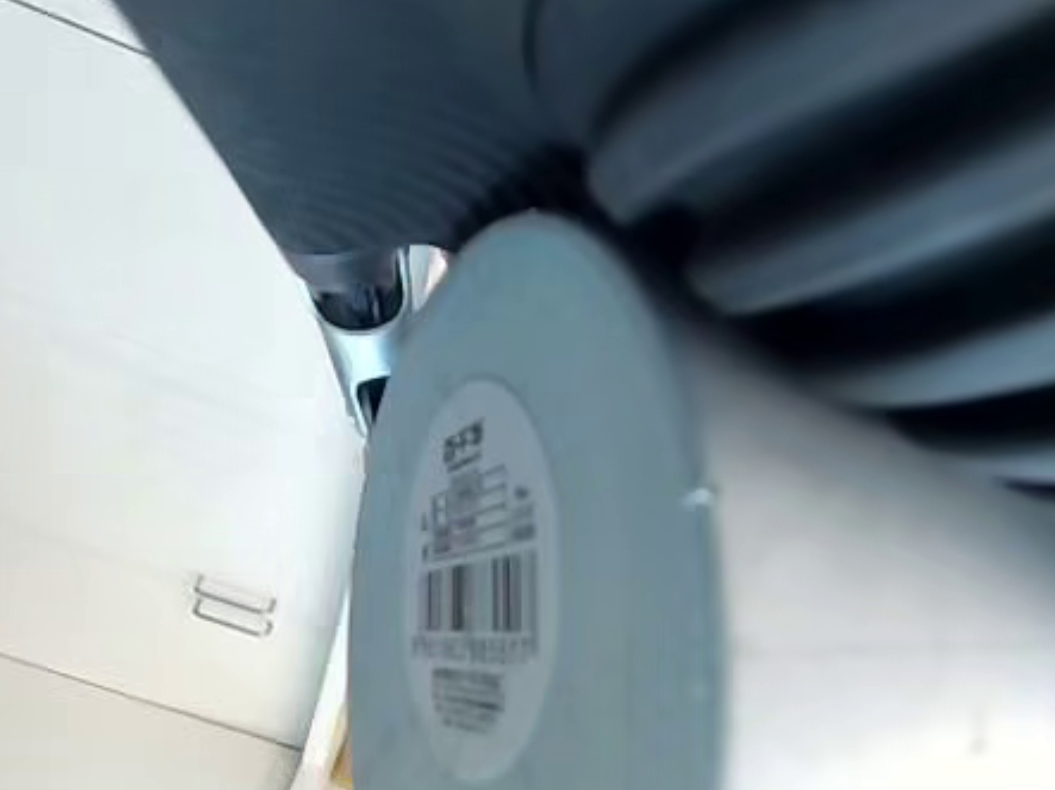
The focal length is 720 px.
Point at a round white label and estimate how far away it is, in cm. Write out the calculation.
Pixel: (482, 553)
Edge pixels: (481, 381), (481, 779)
Apparent size = 779 - 381 = 398 px
Physical size ≈ 4.5 cm
Distance = focal length × physical size / apparent size = 720 × 4.5 / 398 = 8.1 cm
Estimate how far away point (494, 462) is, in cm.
8.3
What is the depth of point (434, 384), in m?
0.096
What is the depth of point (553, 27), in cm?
6.1
